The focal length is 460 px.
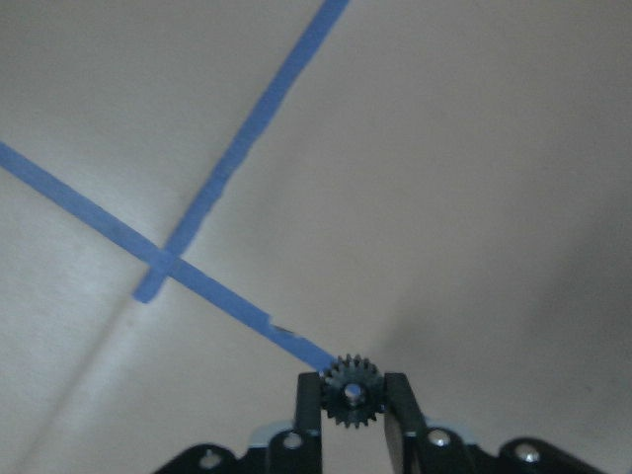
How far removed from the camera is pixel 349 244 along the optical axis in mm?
217

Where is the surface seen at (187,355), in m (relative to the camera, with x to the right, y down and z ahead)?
(-0.062, 0.056, 0.216)

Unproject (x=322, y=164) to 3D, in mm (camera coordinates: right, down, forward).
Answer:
(2, -34, 216)

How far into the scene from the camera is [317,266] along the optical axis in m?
0.217

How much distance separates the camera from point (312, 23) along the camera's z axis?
0.215 meters

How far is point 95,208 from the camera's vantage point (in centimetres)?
21.4

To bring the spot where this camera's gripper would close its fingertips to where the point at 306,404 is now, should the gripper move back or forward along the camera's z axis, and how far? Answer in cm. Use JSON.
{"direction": "back", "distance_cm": 2.5}

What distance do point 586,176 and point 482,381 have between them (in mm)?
110

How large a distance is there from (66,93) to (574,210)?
0.246 meters

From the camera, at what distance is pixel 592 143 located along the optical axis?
21.9 cm

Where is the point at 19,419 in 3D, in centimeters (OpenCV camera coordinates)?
(-14.0, 8.6, 21.4)

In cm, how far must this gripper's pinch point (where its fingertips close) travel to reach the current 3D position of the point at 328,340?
5.8

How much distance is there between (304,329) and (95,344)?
0.098m

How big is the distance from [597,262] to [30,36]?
28.9 centimetres

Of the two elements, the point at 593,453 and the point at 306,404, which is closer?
the point at 306,404

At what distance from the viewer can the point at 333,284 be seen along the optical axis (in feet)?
0.713

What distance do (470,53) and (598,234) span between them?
0.348ft

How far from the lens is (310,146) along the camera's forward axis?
216mm

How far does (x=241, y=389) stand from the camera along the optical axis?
0.217 meters

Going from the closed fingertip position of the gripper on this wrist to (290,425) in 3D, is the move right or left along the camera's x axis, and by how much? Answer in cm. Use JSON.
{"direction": "left", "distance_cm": 2.0}

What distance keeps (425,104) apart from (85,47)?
0.528ft

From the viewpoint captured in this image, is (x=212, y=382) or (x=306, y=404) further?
(x=212, y=382)

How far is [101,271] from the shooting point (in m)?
0.214

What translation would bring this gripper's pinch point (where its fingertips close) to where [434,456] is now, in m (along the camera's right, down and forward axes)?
(0.015, -0.007, -0.054)
